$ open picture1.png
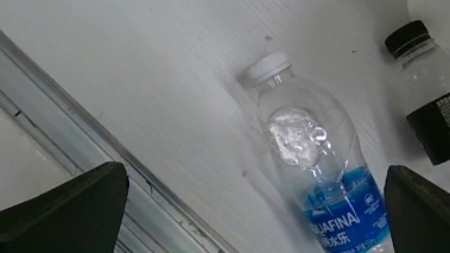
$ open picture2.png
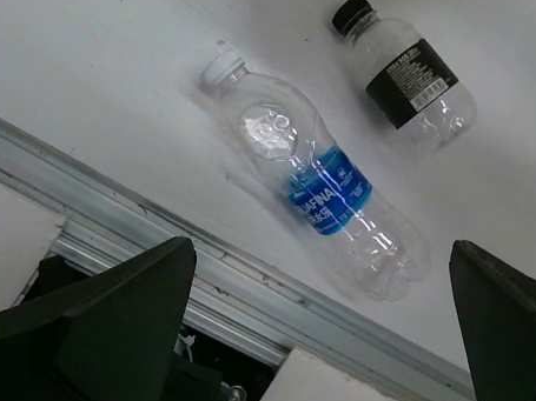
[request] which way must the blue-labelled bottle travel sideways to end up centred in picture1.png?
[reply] Left.
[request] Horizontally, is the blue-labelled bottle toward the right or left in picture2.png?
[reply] Right.
